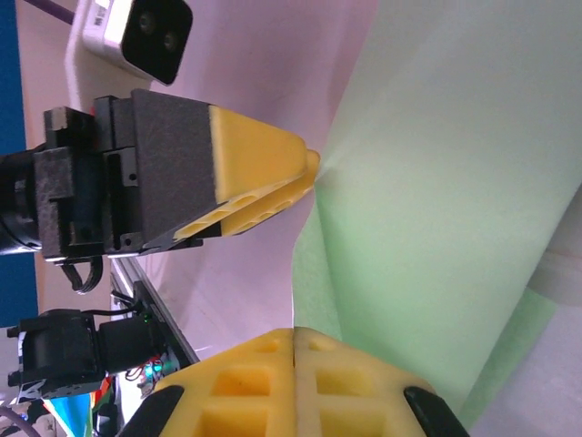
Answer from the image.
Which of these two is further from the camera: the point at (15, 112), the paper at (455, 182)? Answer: The point at (15, 112)
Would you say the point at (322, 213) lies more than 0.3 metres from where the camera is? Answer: No
